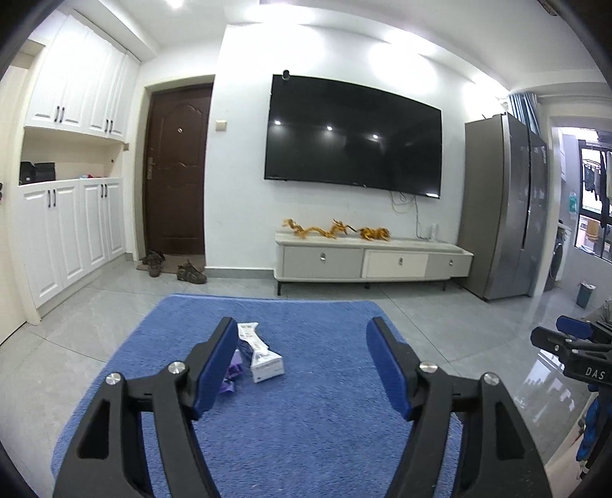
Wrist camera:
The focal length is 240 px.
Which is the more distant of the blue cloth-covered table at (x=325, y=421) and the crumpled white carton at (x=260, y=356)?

the crumpled white carton

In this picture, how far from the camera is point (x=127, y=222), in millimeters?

~2059 mm

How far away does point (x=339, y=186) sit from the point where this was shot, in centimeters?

~179.1 cm

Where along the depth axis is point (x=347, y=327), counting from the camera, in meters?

~0.518 m

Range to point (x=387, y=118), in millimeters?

~1595 mm

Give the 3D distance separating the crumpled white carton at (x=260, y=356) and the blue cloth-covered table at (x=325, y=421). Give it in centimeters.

~14.8 cm

